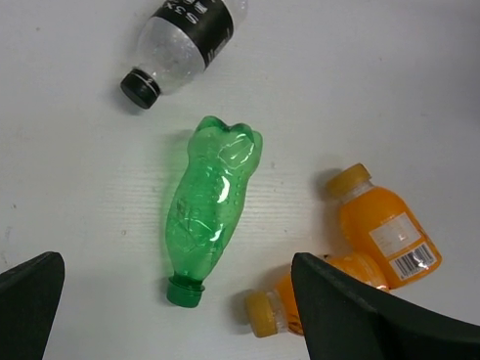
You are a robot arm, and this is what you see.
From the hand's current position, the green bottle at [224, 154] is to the right.
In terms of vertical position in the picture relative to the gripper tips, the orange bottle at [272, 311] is further down.
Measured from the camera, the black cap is 0.31 m away.
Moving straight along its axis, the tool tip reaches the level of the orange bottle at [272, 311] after 0.06 m.
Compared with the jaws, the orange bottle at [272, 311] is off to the right.
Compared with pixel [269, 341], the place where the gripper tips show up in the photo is higher.
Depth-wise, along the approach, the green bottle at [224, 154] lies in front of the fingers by 0.14 m.
